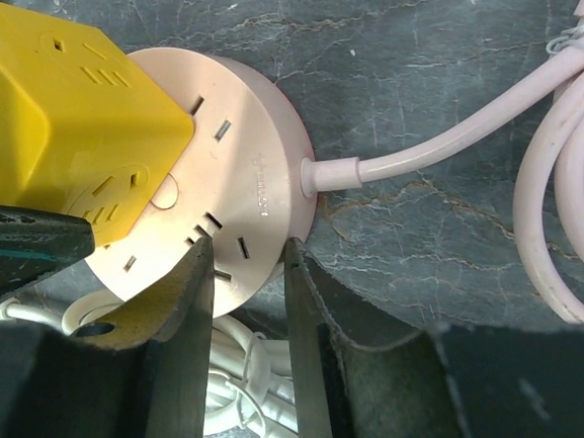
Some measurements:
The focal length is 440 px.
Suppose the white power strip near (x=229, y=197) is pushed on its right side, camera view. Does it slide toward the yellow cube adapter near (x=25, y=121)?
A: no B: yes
B
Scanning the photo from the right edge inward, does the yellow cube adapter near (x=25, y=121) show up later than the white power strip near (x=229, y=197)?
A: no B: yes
B
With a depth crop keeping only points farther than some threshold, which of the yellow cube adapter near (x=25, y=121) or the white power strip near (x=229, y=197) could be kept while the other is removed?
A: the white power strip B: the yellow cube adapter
A
